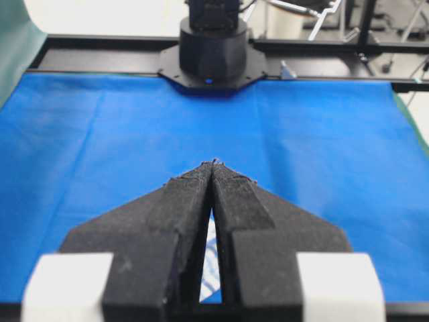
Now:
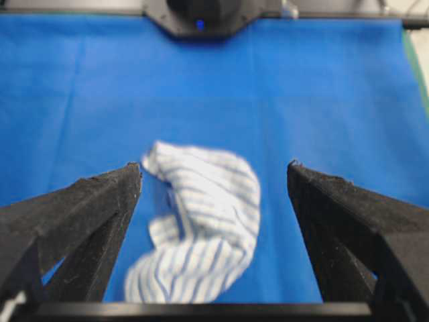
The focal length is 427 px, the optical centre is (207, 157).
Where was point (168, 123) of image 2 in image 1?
[177, 153]
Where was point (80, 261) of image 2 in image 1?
on the gripper
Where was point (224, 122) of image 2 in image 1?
[231, 153]
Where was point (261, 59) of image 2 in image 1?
[264, 108]
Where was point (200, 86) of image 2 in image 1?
[208, 127]
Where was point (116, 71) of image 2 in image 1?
[131, 115]
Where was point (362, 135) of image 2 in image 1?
[364, 166]
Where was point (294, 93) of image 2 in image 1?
[296, 133]
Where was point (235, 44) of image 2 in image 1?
[240, 98]
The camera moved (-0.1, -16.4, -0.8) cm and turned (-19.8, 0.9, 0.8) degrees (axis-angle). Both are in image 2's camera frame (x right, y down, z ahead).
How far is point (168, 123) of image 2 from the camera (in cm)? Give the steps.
Match in image 1: (177, 153)
Lens distortion: small
Corrected for the turn = (177, 153) rotated by (19.8, -0.9, -0.8) degrees = (167, -1)
Parallax in y = -1 - 123 = -124 px
Pixels from centre = -1 - 157 = -158 px
Depth = (focal length · move down - pixels from centre · move ahead) / parallax = (427 · (-16.4) - (-158) · (-0.8)) / (-124) = (-7002.8 - 126.4) / (-124) = -7129.2 / (-124) = 57.5 cm
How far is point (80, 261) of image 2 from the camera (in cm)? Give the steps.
Match in image 1: it moves with the camera, so can't triangulate
Depth by eye ≈ 13.2 cm
